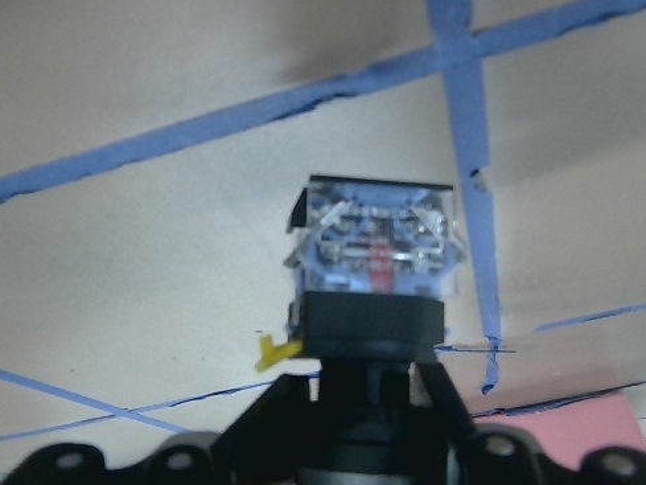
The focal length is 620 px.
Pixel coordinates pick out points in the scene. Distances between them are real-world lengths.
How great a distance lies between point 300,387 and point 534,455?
5.4 cm

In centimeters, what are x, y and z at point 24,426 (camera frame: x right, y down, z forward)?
(-19.5, 12.0, 39.9)

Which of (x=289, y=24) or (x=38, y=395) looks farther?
(x=38, y=395)

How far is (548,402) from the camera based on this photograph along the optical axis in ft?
1.817

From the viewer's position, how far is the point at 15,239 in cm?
19.7

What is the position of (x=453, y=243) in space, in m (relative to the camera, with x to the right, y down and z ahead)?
(0.029, 0.000, 0.137)

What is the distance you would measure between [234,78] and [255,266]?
0.102 m

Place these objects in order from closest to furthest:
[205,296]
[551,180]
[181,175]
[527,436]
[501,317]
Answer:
[527,436] → [181,175] → [551,180] → [205,296] → [501,317]

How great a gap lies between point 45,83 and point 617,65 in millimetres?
140

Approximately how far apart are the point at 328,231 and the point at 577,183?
11.7cm

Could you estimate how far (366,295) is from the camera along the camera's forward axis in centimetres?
12.7

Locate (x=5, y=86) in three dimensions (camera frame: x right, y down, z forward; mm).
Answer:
(-72, -35, 139)

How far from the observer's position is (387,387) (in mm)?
127

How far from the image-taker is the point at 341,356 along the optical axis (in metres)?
0.126

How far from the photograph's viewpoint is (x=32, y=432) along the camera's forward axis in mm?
415

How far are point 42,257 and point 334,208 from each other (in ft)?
0.404

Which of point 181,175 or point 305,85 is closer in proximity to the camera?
point 305,85

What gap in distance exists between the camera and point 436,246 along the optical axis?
0.437 ft

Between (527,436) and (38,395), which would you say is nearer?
(527,436)

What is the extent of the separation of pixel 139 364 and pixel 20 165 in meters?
0.178

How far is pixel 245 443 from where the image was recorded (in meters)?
0.111

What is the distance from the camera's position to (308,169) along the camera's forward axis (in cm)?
18.3

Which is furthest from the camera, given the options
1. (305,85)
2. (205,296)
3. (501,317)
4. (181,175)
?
(501,317)
